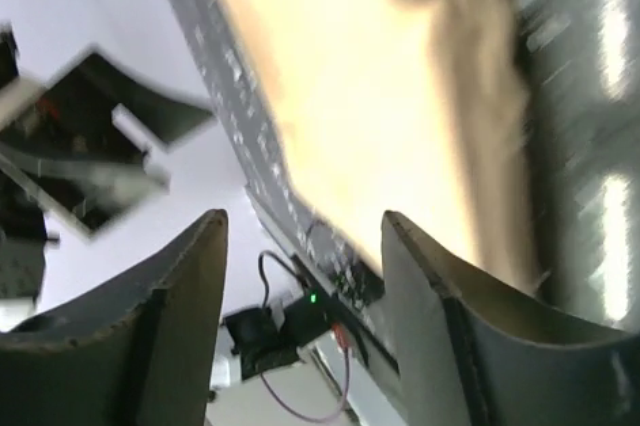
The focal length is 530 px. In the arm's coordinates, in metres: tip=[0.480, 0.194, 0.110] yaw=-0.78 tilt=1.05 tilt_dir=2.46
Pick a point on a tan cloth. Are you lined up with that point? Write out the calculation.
Tan cloth: at (368, 11)
Where the gripper would land if lowered vertically: (537, 95)
Offset right in the picture ≈ -0.056 m
Offset up in the picture ≈ 0.007 m
Picture right, in the arm's axes = (cos(yaw), sin(yaw)) = (cos(-0.78), sin(-0.78)) = (0.711, -0.703)
Picture up, in the arm's axes = (-sin(yaw), cos(yaw)) = (0.703, 0.711)
Move = offset right × picture right + offset up × picture up = -0.056 × (0.711, -0.703) + 0.007 × (0.703, 0.711) = (-0.035, 0.044) m
Goal = tip + move = (0.480, 0.194) + (-0.035, 0.044) = (0.445, 0.238) m
Length of the move = √((-0.035)² + 0.044²) = 0.056 m
Lined up (within 0.02 m)? 0.056 ≥ 0.02, so no
